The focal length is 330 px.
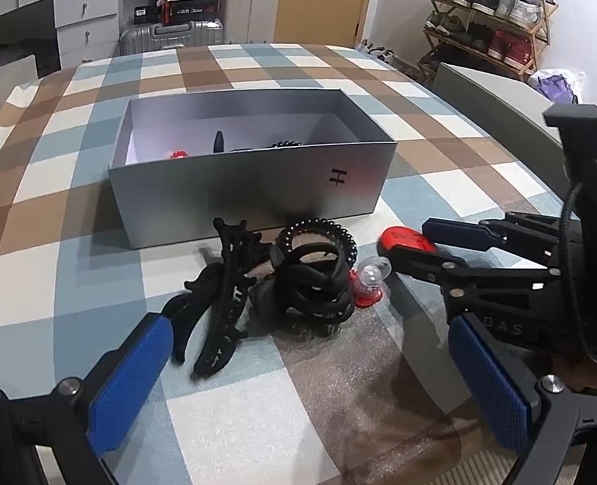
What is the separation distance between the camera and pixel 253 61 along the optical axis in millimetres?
485

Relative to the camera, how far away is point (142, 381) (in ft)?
0.283

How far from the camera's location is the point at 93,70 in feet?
1.404

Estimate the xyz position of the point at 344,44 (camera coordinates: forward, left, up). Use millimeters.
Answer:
(2227, -354, 1567)

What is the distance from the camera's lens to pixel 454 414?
14.7 centimetres

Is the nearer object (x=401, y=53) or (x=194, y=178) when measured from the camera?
(x=194, y=178)

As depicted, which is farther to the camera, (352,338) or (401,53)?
(401,53)

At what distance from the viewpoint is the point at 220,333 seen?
0.515 feet

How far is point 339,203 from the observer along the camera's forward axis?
9.08 inches

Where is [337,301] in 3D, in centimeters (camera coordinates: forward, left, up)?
(15.8, -1.9, -2.9)

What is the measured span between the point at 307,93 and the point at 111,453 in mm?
287

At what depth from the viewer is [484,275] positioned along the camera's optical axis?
5.84 inches

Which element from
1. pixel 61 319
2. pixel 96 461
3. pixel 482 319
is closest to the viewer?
pixel 96 461

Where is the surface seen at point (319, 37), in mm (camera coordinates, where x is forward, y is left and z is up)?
(2109, -147, 1548)

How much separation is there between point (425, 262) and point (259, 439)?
5.29 inches

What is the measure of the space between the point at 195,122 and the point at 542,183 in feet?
1.403

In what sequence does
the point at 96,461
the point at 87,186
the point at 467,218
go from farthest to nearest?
1. the point at 467,218
2. the point at 87,186
3. the point at 96,461

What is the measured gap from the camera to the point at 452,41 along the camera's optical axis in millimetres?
1295

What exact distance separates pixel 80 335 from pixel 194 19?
1462mm

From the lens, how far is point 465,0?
1075 mm

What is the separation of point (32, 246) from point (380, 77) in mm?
561

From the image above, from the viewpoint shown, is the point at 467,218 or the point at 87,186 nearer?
the point at 87,186

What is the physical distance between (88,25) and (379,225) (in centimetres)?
170.1
